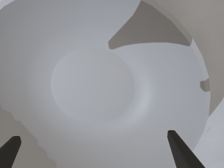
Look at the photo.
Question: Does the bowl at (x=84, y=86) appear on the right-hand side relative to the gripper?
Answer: nope

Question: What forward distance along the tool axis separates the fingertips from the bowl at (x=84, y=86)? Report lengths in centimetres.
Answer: ~7.8 cm

